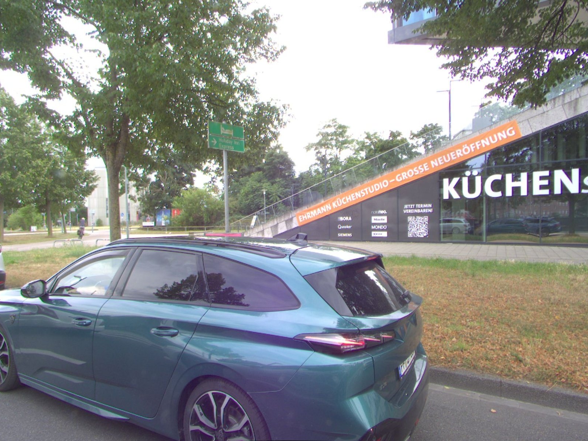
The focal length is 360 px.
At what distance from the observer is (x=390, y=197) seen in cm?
1892

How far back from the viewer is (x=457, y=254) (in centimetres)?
1336

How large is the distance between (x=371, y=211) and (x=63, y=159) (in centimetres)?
3241

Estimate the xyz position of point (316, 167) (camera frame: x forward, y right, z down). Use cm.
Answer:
(5478, 338, -773)

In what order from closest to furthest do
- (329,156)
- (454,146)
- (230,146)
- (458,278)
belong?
(230,146), (458,278), (454,146), (329,156)

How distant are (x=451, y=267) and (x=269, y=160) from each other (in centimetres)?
4827

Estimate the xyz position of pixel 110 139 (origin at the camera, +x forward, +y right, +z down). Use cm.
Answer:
(828, -426, -181)

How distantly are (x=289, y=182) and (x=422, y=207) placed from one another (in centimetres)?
3707

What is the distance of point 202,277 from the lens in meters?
3.74

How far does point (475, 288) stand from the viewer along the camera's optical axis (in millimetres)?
7278

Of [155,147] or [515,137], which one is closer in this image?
[155,147]

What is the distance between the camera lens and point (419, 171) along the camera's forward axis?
59.3 feet

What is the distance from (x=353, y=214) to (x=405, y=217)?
287 cm

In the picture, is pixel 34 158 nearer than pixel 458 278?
No

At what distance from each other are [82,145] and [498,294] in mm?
10197

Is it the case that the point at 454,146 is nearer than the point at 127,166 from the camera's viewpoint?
No

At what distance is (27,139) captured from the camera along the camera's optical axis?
30.6 meters

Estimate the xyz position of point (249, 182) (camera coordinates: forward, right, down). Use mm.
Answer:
(56864, -7011, -5829)

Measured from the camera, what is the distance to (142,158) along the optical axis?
8.94m

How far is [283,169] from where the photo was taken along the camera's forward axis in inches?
2290

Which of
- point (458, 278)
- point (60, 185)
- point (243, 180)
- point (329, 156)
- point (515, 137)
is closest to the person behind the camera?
point (458, 278)

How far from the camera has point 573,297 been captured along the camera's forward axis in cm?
648

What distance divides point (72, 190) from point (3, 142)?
9365mm
